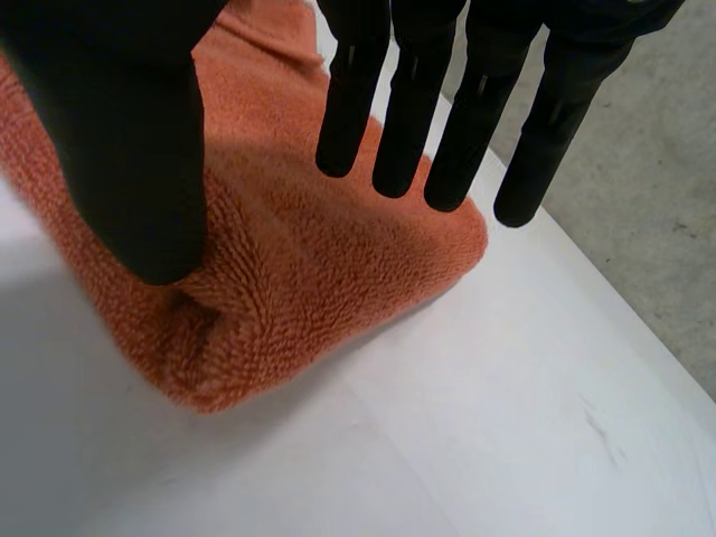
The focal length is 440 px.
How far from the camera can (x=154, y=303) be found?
12.0 centimetres

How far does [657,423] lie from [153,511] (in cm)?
39.7

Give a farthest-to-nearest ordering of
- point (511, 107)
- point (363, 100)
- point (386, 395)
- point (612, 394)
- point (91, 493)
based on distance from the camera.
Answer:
point (511, 107) > point (612, 394) > point (386, 395) > point (363, 100) > point (91, 493)

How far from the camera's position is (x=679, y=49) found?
507 millimetres

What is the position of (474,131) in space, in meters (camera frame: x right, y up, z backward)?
(0.036, 0.040, -0.133)

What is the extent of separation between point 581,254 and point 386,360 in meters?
0.508

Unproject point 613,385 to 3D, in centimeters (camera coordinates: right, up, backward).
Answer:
(20.3, -9.5, -34.3)

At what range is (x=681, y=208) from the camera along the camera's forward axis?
1.778ft

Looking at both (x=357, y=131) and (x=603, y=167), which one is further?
(x=603, y=167)

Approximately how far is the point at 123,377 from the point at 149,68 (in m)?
0.084

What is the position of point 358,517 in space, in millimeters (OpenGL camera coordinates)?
(1, -76, -132)

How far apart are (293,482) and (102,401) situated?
0.056 m

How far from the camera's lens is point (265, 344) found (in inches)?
4.65

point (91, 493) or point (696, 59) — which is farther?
point (696, 59)

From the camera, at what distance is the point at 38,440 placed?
0.094 meters

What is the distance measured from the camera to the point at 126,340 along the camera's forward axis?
0.380 feet

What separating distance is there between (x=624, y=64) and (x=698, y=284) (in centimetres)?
29.1

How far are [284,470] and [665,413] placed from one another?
0.400m

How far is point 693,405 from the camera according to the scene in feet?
1.572

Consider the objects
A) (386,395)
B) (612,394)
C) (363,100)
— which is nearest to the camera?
(363,100)

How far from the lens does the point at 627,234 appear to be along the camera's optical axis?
57.9cm

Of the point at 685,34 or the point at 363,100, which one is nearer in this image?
the point at 363,100

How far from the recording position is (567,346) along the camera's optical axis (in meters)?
0.331
